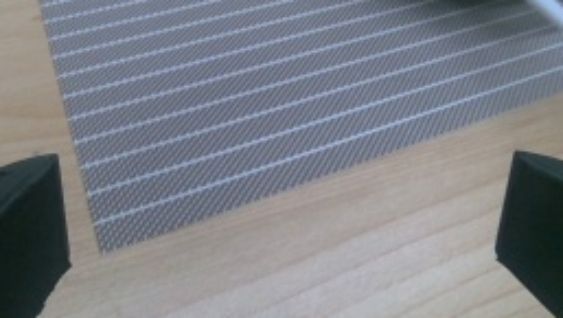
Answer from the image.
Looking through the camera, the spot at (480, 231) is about 19.2 cm away.
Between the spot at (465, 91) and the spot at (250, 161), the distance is 10.9 cm.
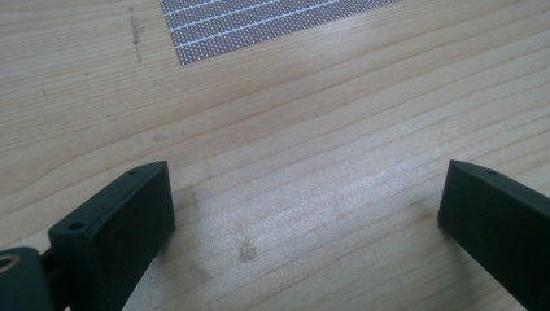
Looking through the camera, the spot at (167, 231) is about 9.4 cm away.
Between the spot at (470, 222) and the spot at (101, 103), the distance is 14.5 cm.
